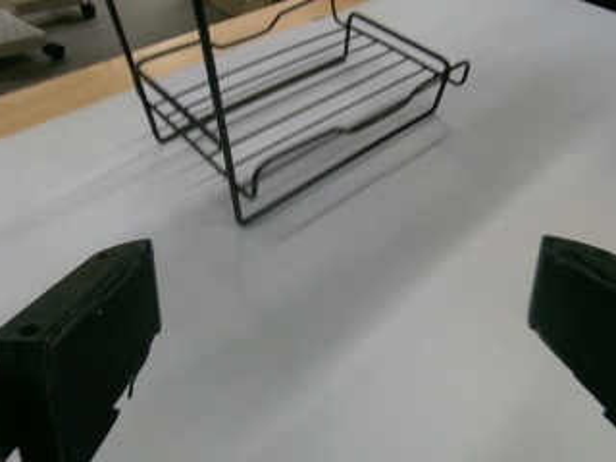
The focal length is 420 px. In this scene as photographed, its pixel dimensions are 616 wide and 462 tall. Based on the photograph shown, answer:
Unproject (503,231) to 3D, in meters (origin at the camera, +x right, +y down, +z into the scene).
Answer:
(0.124, 0.001, 0.266)

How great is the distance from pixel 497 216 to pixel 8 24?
5.835 feet

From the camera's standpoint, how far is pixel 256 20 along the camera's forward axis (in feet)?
1.58

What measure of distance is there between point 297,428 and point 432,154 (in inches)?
8.44

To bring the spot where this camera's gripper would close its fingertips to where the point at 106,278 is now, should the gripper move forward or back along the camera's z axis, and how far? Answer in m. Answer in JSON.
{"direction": "back", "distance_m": 0.039}

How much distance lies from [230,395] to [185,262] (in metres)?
0.08

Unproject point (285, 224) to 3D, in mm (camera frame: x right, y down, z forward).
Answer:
(-14, -4, 263)

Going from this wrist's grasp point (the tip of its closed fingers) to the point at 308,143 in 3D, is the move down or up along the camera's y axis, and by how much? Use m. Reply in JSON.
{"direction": "up", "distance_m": 0.072}

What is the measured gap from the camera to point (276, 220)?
0.868 feet

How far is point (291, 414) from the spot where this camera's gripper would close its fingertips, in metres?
0.11

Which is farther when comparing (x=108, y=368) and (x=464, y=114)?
(x=464, y=114)

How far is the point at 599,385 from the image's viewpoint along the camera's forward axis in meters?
0.08

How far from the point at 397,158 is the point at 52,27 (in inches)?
72.96

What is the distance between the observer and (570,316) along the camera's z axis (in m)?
0.08

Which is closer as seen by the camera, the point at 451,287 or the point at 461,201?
the point at 451,287

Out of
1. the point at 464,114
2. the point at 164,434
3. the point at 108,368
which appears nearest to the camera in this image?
the point at 108,368

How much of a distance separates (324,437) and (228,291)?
0.09 metres

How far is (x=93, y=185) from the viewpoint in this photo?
10.95 inches

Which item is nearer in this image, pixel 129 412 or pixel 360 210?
pixel 129 412

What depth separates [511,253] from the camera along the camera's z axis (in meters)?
0.26

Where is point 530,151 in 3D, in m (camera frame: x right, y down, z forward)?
(0.169, -0.061, 0.318)

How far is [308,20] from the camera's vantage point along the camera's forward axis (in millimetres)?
482

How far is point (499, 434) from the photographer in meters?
0.19

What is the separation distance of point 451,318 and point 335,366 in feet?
0.23

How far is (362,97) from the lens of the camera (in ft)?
1.17

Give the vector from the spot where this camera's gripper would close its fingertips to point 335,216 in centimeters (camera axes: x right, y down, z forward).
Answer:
(1.0, -1.6, 15.6)

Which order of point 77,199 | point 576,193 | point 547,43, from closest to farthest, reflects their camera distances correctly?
point 77,199 → point 576,193 → point 547,43
